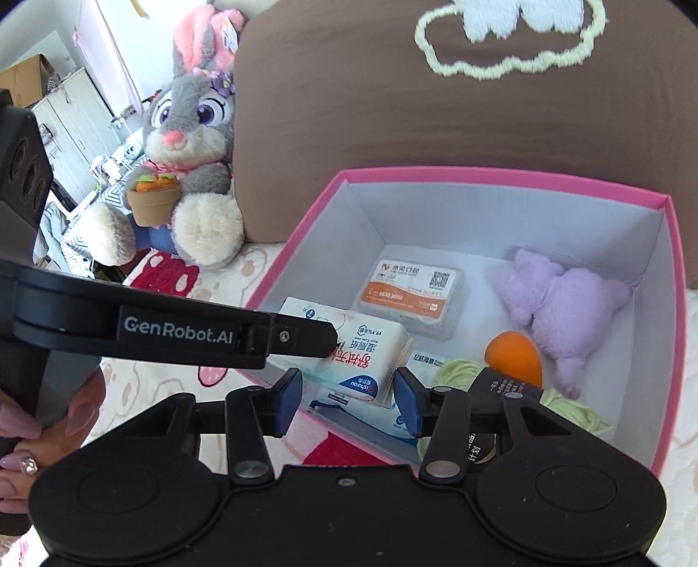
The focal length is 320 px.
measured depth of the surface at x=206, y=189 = 46 cm
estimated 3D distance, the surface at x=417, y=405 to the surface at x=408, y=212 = 23 cm
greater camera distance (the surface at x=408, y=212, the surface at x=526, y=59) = the surface at x=408, y=212
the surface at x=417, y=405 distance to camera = 10 cm
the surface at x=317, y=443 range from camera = 27 cm
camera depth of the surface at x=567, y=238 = 21 cm
